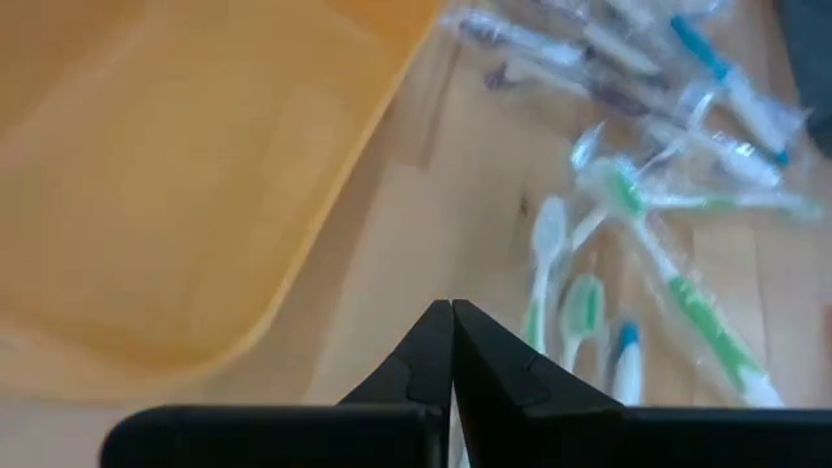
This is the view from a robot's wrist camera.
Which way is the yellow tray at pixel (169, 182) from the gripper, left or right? Left for the yellow tray at pixel (169, 182).
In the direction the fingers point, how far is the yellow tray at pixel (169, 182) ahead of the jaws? 0.075 metres along the approach axis.
